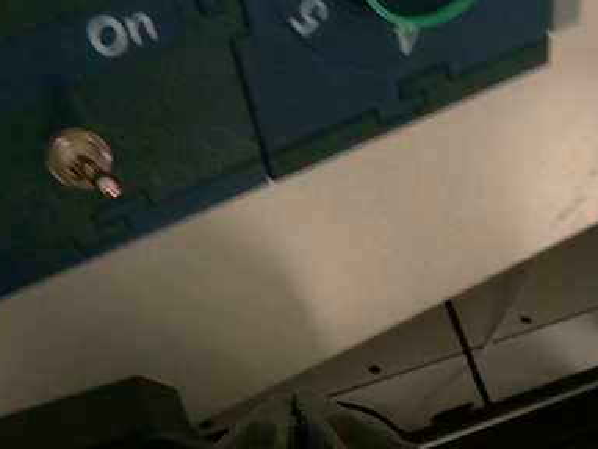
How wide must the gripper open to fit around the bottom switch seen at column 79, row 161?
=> ~1.8 cm
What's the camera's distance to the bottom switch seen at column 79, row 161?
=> ~18.6 cm
